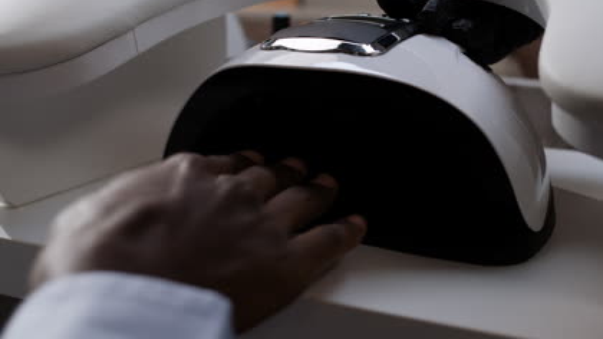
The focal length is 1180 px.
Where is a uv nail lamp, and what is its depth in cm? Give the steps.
Pixel: (388, 134)
Endpoints: (224, 68), (552, 203)
Apparent size = sqrt((552 - 224)**2 + (203 - 68)**2) = 355 px
True size ~ 18.0 cm
Depth = focal length * true size / apparent size = 1180 * 18.0 / 355 = 59.8 cm
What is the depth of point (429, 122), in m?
0.578
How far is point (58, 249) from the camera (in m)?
0.492
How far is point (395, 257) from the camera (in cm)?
61.3
